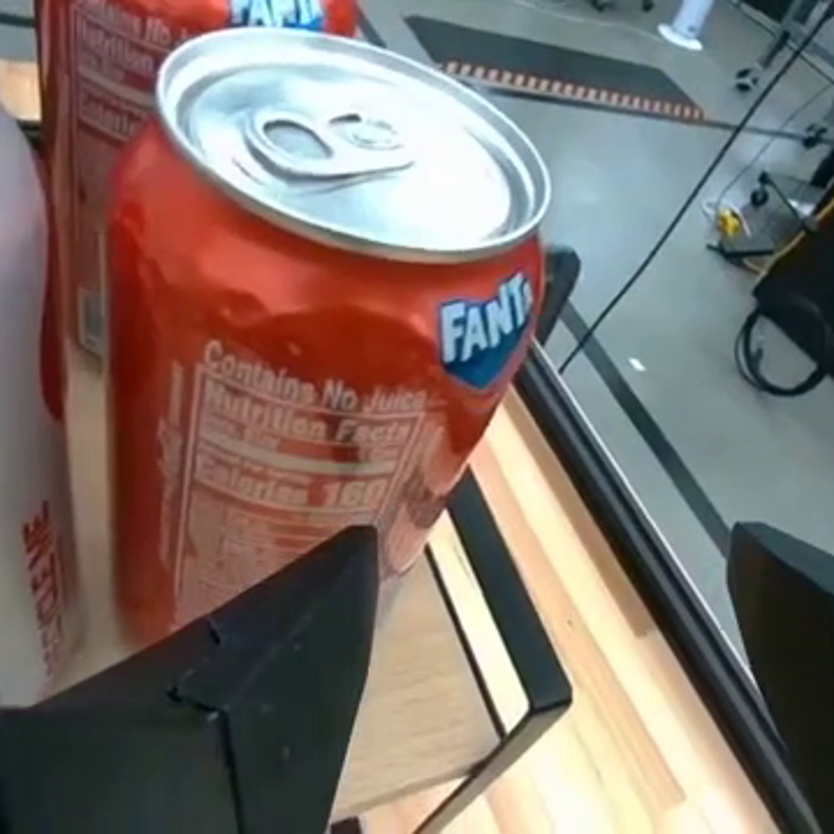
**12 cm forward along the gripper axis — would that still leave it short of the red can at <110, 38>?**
Nope

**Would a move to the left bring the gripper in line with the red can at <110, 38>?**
Yep

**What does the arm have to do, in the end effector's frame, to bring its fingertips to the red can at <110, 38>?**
Left 8.1 cm, up 7.4 cm and forward 5.8 cm

